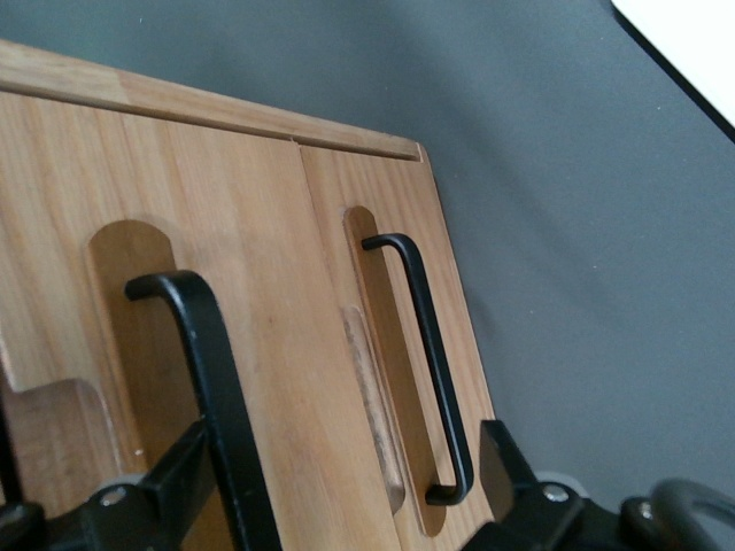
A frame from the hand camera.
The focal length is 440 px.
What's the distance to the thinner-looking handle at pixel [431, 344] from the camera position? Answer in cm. 25.5 centimetres.
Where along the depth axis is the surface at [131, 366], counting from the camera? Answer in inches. 5.4 inches.
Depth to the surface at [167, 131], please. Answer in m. 0.166 metres.
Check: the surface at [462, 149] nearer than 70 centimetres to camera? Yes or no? Yes.
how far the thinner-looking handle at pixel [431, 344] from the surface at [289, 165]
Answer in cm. 12.6 centimetres.
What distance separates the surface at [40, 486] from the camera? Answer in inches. 4.5 inches.
